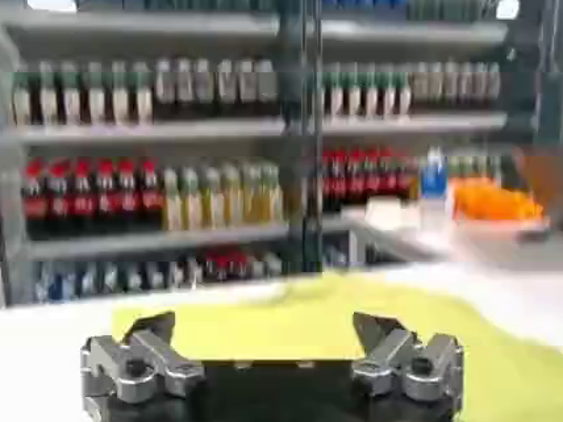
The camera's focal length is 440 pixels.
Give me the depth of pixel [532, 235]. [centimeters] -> around 111.8 centimeters
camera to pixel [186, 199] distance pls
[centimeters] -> around 143.7 centimeters
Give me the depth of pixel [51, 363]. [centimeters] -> around 50.4 centimeters
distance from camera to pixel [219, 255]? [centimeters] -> around 158.3 centimeters
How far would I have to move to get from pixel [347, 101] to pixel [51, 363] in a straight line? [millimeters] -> around 1384 millimeters
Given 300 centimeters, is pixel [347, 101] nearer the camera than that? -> yes
